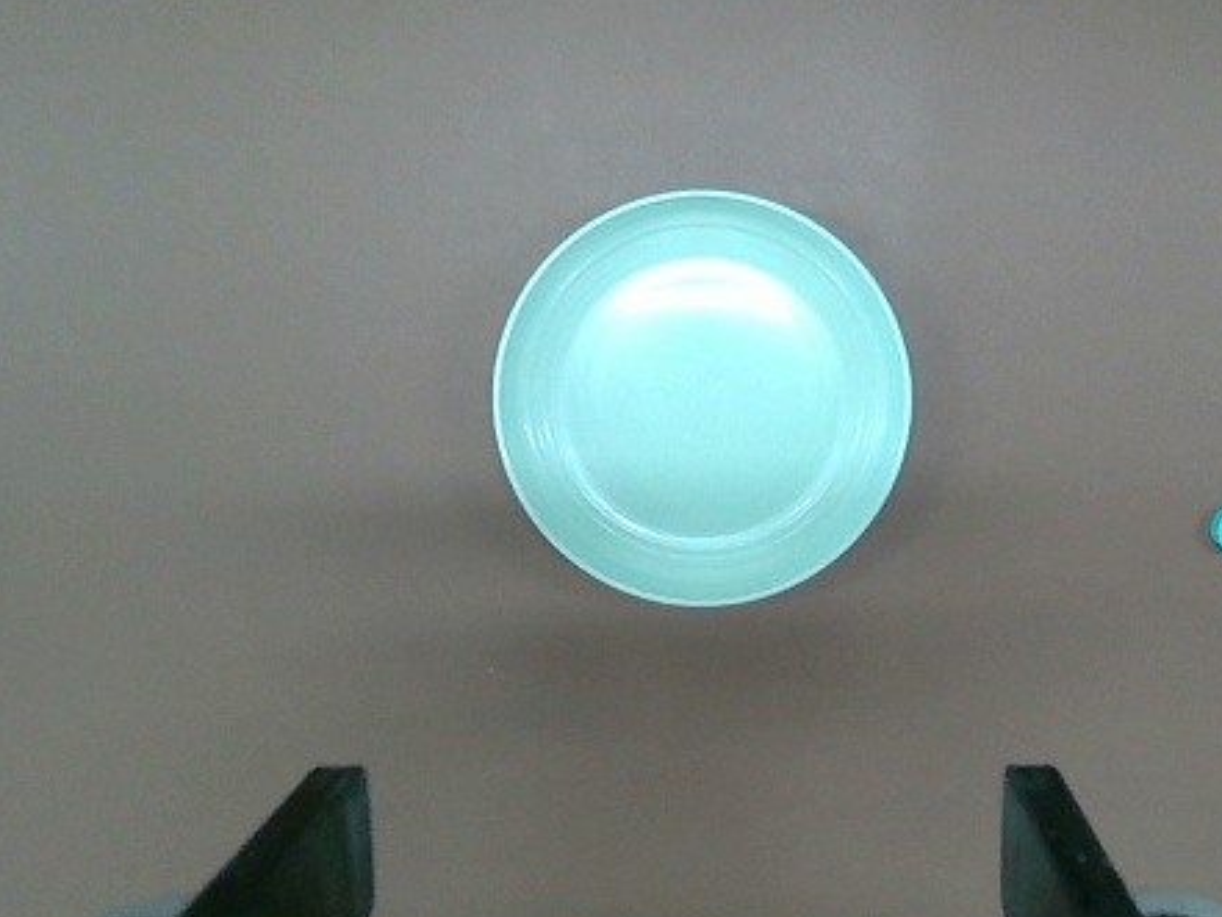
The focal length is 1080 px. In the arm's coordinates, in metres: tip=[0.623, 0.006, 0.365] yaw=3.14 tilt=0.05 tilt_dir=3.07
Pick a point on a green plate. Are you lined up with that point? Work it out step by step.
Green plate: pixel (702, 400)
Going straight down, the gripper lands at: (700, 443)
Offset right in the image: about 0.002 m
Offset up in the image: about 0.021 m
Image right, in the arm's axes = (cos(yaw), sin(yaw)) = (cos(3.14), sin(3.14)) = (-1.000, 0.002)
Image up, in the arm's axes = (-sin(yaw), cos(yaw)) = (-0.002, -1.000)
Move = offset right * image right + offset up * image up = 0.002 * (-1.000, 0.002) + 0.021 * (-0.002, -1.000) = (-0.002, -0.021) m
New position = tip + move = (0.623, 0.006) + (-0.002, -0.021) = (0.621, -0.015) m
Distance to move = sqrt((-0.002)^2 + (-0.021)^2) = 0.021 m
Lined up (within 0.02 m)? 0.021 >= 0.02, so no
